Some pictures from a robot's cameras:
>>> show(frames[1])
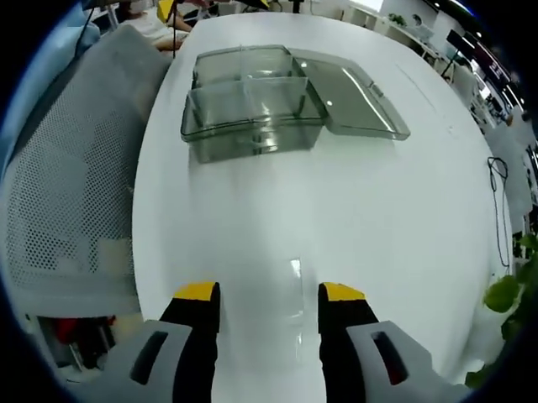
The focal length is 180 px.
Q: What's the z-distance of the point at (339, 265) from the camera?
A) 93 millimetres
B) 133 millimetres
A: B)
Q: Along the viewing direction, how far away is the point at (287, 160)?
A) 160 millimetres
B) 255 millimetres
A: A)
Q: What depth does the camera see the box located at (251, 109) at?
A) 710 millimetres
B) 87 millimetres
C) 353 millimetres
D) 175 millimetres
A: D)
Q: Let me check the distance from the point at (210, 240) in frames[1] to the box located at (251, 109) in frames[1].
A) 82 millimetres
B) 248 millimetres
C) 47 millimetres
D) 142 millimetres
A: D)
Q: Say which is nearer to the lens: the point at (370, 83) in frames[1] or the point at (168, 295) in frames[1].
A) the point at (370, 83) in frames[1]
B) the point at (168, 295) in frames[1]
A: B)
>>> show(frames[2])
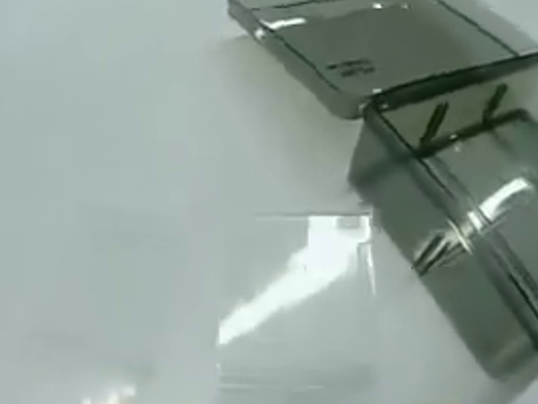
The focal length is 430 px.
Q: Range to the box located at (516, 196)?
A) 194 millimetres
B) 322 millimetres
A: A)
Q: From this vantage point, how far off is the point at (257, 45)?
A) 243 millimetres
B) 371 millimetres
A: A)
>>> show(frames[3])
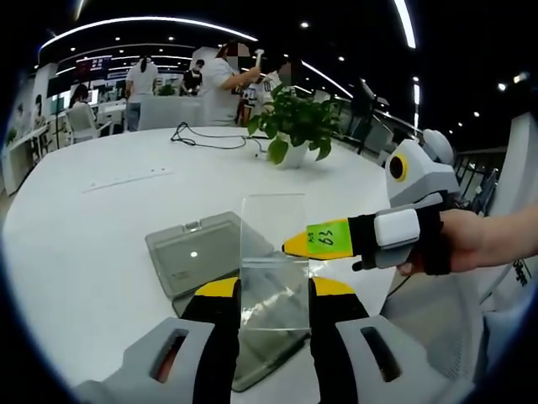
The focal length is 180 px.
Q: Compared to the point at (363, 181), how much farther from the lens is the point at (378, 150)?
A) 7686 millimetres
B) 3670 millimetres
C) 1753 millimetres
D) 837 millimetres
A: B)
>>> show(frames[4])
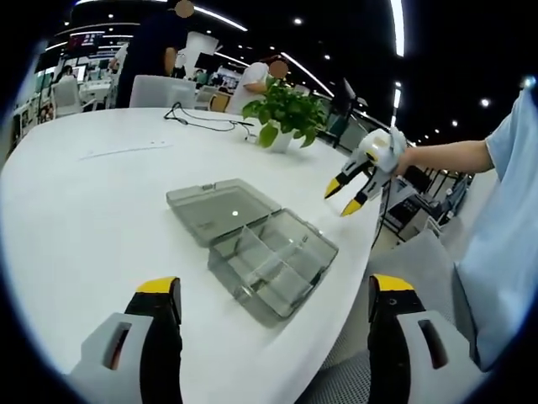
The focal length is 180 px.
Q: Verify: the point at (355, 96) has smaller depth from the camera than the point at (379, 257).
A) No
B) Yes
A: A)
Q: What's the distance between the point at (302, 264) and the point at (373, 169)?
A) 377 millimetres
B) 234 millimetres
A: B)
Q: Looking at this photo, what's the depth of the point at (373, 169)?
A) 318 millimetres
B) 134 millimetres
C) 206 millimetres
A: A)
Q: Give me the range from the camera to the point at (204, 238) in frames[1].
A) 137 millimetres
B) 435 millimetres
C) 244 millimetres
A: A)
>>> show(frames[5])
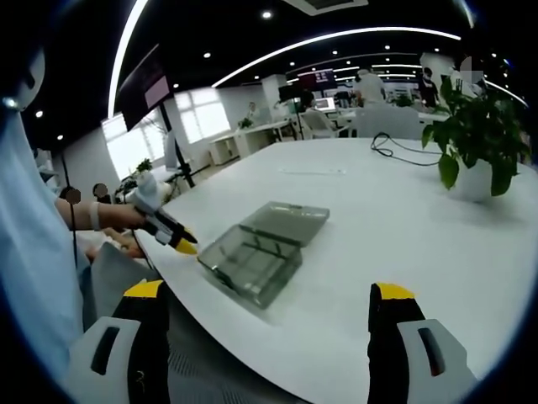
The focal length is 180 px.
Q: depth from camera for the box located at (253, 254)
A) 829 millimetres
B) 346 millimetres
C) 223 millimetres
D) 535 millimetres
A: B)
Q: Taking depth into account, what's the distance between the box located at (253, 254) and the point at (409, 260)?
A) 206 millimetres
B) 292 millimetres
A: B)
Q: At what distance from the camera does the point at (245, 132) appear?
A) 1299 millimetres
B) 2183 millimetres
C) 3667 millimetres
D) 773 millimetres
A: C)
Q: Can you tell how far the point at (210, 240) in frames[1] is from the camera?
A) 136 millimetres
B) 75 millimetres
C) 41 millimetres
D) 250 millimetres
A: A)
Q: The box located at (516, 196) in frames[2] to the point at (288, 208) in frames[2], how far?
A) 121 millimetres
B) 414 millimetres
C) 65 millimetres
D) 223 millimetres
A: A)
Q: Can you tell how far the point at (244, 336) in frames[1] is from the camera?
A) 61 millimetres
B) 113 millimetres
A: B)
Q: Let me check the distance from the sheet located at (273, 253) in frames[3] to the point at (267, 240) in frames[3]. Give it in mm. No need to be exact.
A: 10 millimetres
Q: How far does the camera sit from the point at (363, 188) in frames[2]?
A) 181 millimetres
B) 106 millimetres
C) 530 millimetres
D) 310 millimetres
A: A)
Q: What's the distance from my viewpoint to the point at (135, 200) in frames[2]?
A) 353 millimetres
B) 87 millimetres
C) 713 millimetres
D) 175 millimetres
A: D)
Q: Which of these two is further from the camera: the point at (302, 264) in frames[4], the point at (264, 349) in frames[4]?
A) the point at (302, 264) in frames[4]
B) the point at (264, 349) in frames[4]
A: A)
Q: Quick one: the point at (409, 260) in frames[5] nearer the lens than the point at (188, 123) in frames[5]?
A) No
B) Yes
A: B)
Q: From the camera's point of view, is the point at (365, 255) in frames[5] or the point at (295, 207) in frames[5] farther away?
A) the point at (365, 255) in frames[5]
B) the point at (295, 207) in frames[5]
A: B)
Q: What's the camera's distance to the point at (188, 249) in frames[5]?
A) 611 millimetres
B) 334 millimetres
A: B)
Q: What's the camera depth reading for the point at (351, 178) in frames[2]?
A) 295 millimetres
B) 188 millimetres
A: B)
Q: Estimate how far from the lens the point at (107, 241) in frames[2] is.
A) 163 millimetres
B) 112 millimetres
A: A)
